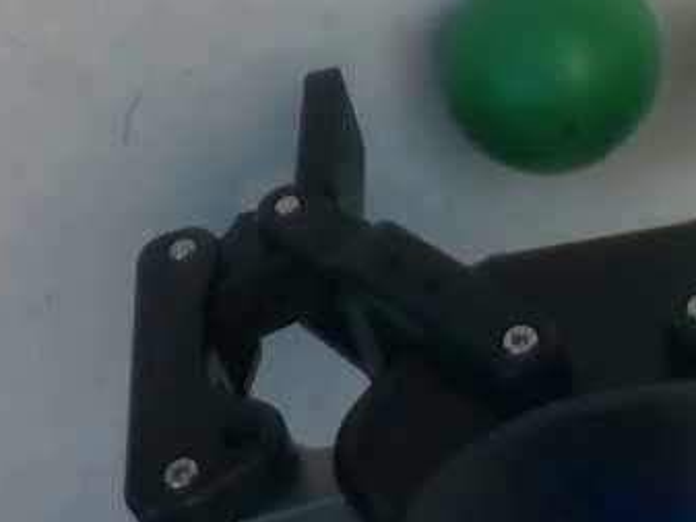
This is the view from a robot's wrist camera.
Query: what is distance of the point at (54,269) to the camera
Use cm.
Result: Roughly 30.7 cm from the viewpoint.
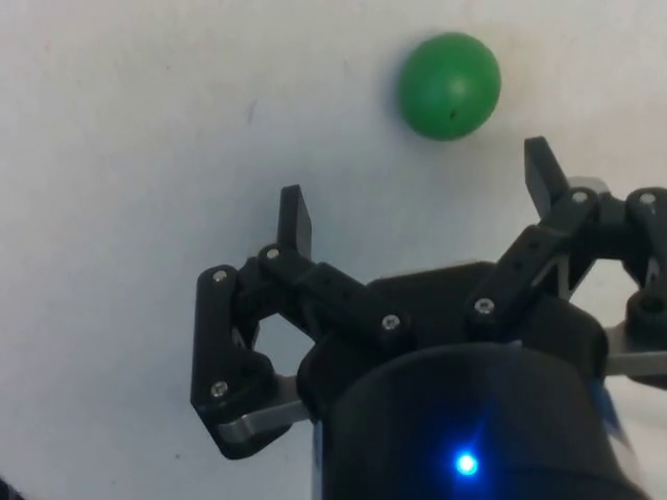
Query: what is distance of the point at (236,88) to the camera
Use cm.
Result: Roughly 30.1 cm from the viewpoint.
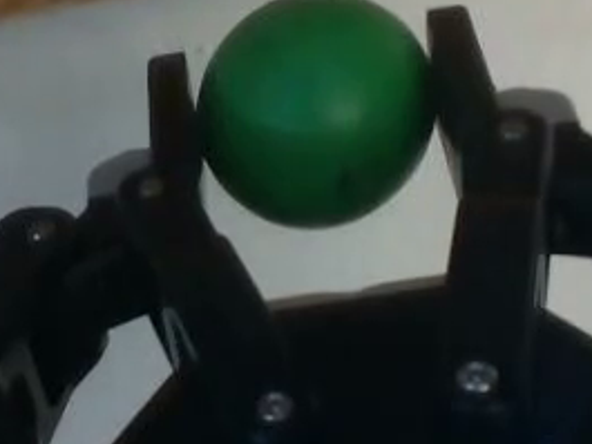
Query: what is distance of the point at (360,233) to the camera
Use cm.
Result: Roughly 46.6 cm from the viewpoint.
